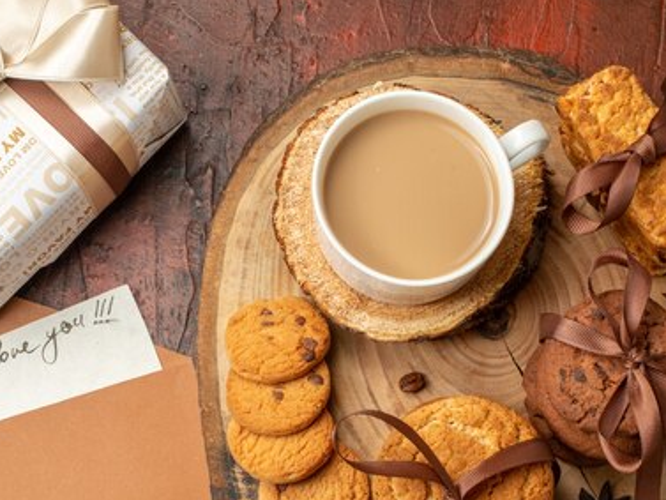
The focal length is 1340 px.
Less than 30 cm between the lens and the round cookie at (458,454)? No
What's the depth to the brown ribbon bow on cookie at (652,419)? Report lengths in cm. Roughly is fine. 57 cm
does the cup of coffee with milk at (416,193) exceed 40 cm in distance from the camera Yes
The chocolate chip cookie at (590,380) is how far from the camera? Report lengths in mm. 593 mm
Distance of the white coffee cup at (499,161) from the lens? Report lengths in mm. 570 mm
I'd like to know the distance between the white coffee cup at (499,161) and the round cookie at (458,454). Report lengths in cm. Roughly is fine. 13 cm
